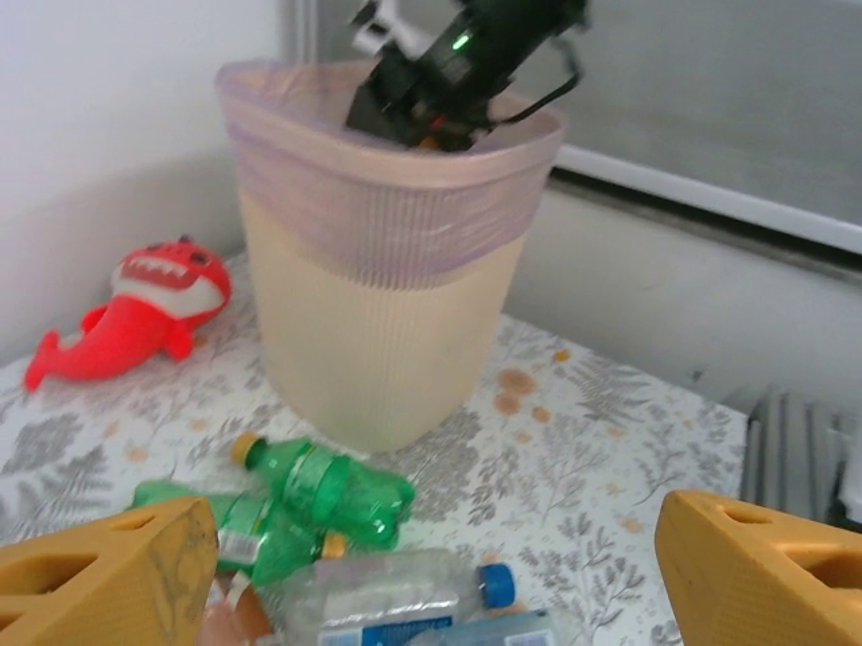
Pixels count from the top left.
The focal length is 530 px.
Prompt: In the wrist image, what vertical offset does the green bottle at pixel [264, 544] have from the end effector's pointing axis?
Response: down 9.1 inches

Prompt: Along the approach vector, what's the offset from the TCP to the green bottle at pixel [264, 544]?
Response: 7.9 inches

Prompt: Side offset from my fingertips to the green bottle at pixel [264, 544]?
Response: left 4.7 inches

